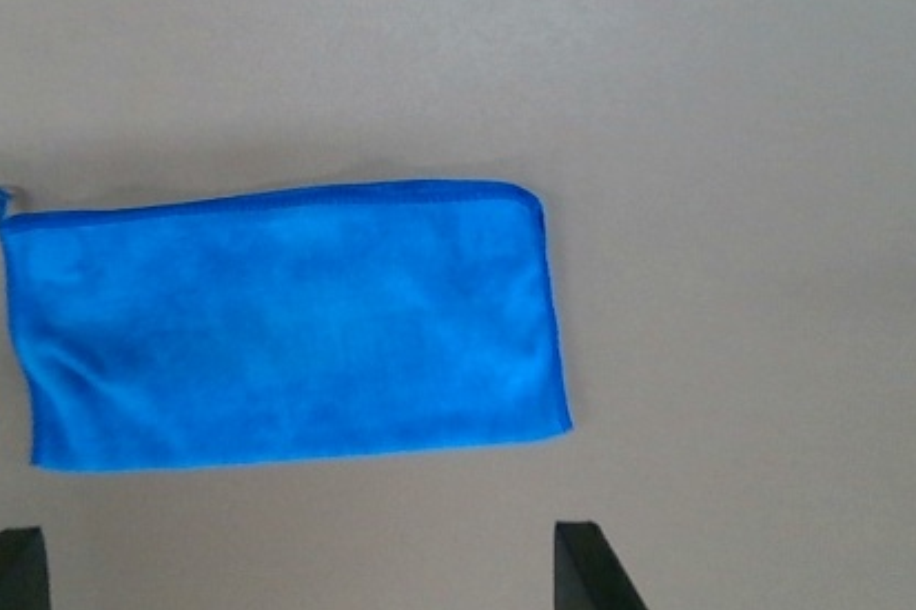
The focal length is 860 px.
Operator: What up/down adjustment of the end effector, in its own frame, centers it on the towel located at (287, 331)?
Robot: It's 31 millimetres down.
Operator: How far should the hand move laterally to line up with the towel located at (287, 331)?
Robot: 25 millimetres left or so.
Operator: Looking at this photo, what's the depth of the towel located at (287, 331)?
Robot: It's about 462 millimetres away.
